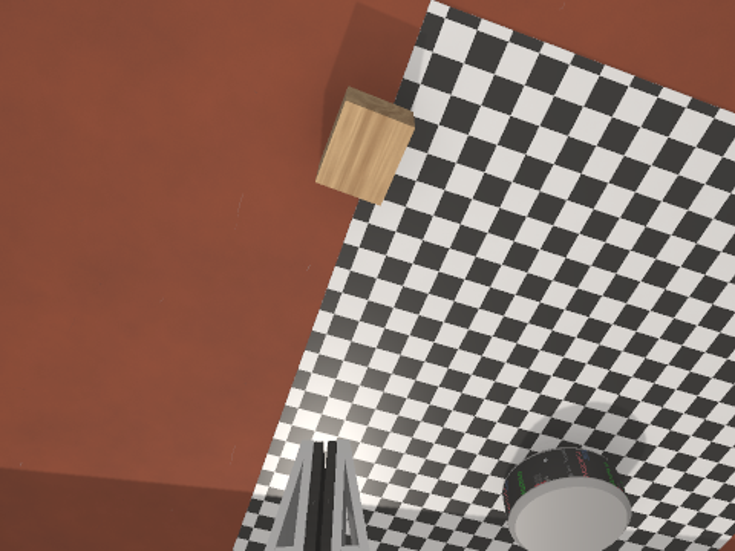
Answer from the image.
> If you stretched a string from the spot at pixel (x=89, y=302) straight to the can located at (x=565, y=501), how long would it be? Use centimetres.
33.6 cm.
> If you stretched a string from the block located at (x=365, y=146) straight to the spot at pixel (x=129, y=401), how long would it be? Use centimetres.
25.4 cm.
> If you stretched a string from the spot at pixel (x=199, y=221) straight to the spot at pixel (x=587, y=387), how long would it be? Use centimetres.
27.0 cm.
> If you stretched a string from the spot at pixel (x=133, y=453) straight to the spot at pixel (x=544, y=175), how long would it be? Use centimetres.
34.4 cm.
